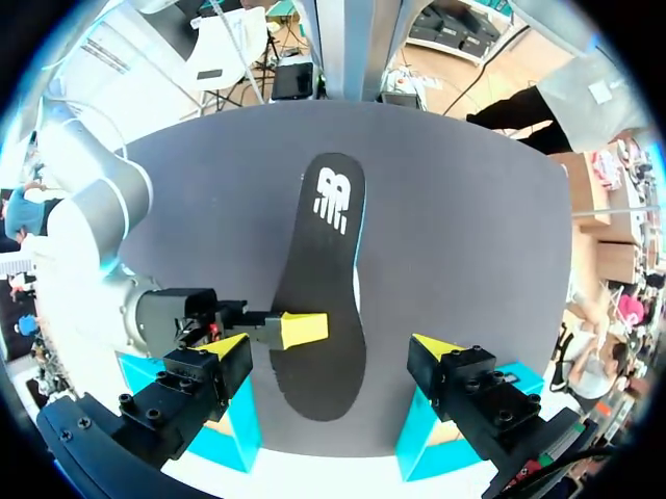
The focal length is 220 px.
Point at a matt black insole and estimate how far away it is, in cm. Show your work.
Location: (319, 374)
Edges: (278, 287), (353, 287)
Size in pixels = 353 − 278 = 75 px
Physical size ≈ 6.3 cm
Distance from the camera = focal length × physical size / size in pixels = 220 × 6.3 / 75 = 18.5 cm
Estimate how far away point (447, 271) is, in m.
0.425
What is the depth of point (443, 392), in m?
0.064
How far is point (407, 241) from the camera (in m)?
0.425
